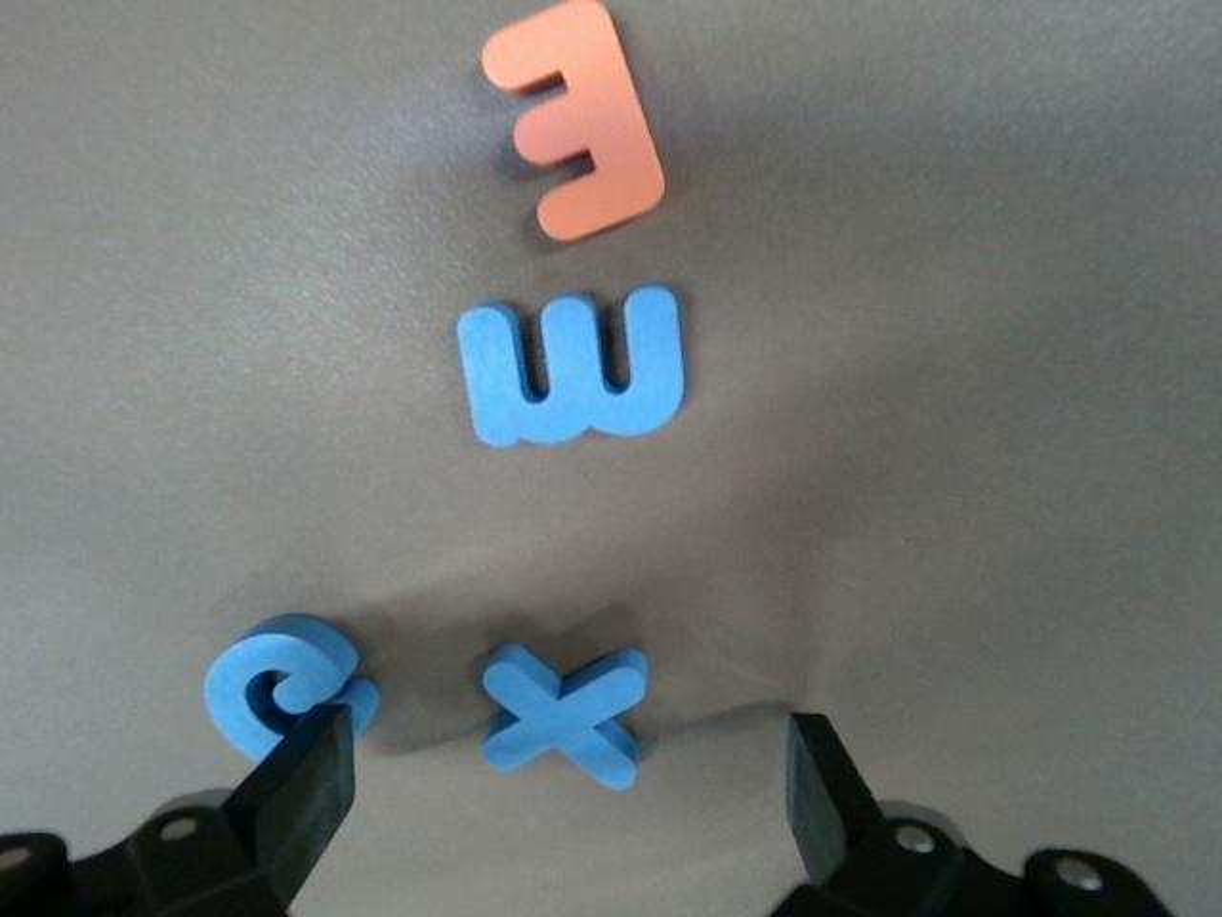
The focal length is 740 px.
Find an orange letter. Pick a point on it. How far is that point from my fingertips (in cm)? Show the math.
Where the fingertips would meet: at (570, 746), depth ≈ 16.4 cm
Orange letter: at (566, 42), depth ≈ 10.9 cm
Forward = object depth - fingertip depth = 10.9 - 16.4 = -5.5 cm
Right of the fingertips ≈ 0.3 cm
Down from the fingertips ≈ -12.5 cm
Straight-line distance = √(forward² + right² + down²) = √((-5.5)² + 0.3² + (-12.5)²) = 13.7 cm
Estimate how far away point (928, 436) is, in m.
0.13
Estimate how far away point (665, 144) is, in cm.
11.9
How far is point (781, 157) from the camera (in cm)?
11.9
